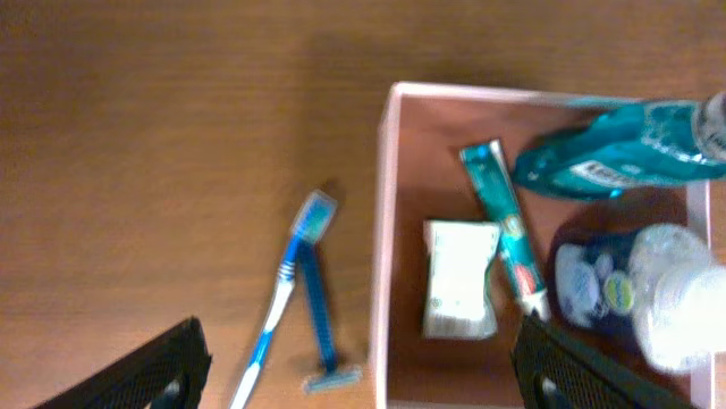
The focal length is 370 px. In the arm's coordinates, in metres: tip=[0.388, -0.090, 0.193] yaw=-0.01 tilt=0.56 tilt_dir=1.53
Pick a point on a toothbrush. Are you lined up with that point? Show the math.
Toothbrush: at (315, 211)
Going straight down, the gripper lands at: (356, 273)
Gap right in the picture ~ -0.033 m
Gap up in the picture ~ 0.050 m
Picture right, in the arm's axes = (cos(yaw), sin(yaw)) = (cos(-0.01), sin(-0.01)) = (1.000, -0.010)
Picture up, in the arm's axes = (-sin(yaw), cos(yaw)) = (0.010, 1.000)
Move = gap right * picture right + gap up * picture up = -0.033 * (1.000, -0.010) + 0.050 * (0.010, 1.000) = (-0.033, 0.050) m
Goal = tip + move = (0.388, -0.090) + (-0.033, 0.050) = (0.355, -0.040) m
Length of the move = sqrt((-0.033)**2 + 0.050**2) = 0.060 m
Lined up (within 0.02 m)? 0.060 >= 0.02, so no
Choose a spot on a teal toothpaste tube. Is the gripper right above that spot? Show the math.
Teal toothpaste tube: at (482, 158)
Going straight down, the gripper lands at: (356, 273)
Gap right in the picture ~ 0.098 m
Gap up in the picture ~ 0.093 m
Picture right, in the arm's axes = (cos(yaw), sin(yaw)) = (cos(-0.01), sin(-0.01)) = (1.000, -0.010)
Picture up, in the arm's axes = (-sin(yaw), cos(yaw)) = (0.010, 1.000)
Move = gap right * picture right + gap up * picture up = 0.098 * (1.000, -0.010) + 0.093 * (0.010, 1.000) = (0.099, 0.092) m
Goal = tip + move = (0.388, -0.090) + (0.099, 0.092) = (0.487, 0.002) m
Length of the move = sqrt(0.099**2 + 0.092**2) = 0.135 m
Lined up (within 0.02 m)? 0.135 >= 0.02, so no
